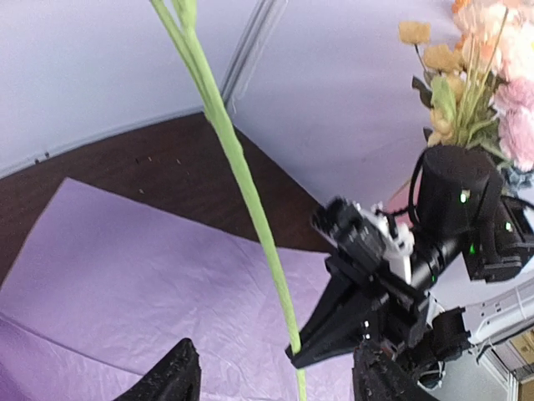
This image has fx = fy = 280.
**Question:** Putting the yellow flower at (412, 32) into the spot the pink bloom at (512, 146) currently occupies means moving it which way in the image, left or right?
(A) left
(B) right
**Answer:** B

**Question:** Starting from the centre of the picture, which direction leads toward the pink bloom, right or left?
(A) right
(B) left
**Answer:** A

**Question:** Plotting raw top-origin pixel (x, y) centers on a standard y-up chart, which point sits nearer the chart's bottom, the yellow flower at (412, 32) or the pink bloom?
(A) the yellow flower
(B) the pink bloom
**Answer:** A

